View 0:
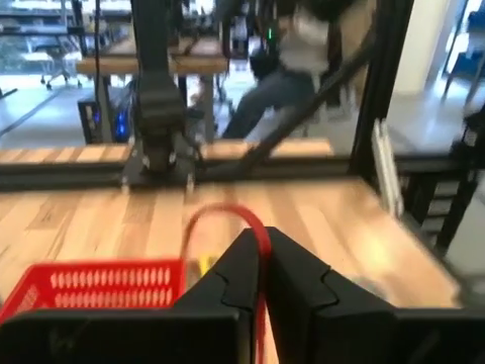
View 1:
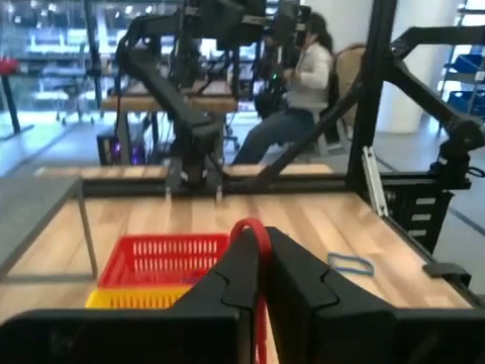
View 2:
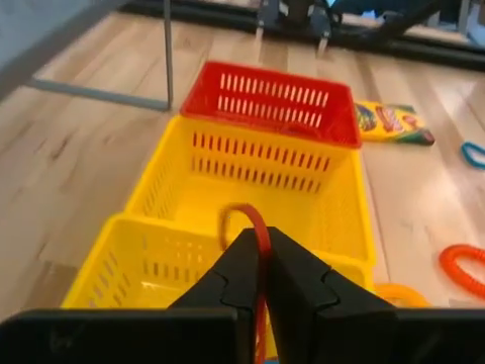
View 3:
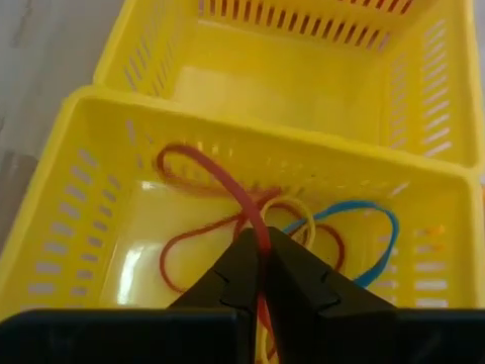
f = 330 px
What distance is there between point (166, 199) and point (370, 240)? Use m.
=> about 0.10 m
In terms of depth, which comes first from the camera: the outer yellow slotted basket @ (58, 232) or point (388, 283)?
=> the outer yellow slotted basket @ (58, 232)
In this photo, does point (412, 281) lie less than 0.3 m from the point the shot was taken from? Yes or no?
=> yes
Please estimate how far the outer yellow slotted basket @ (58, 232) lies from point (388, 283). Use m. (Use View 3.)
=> about 0.14 m
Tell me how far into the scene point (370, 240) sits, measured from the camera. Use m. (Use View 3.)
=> about 0.16 m
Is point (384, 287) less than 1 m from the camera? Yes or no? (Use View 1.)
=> yes
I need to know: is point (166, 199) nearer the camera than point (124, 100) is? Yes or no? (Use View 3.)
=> no
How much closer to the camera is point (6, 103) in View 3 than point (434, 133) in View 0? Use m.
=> 2.70 m
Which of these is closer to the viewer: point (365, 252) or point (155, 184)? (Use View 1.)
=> point (365, 252)
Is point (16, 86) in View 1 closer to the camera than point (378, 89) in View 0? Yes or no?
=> no
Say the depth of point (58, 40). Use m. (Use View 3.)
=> about 0.19 m
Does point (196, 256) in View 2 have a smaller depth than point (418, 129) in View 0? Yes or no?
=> yes
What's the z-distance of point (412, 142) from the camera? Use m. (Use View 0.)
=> about 2.69 m
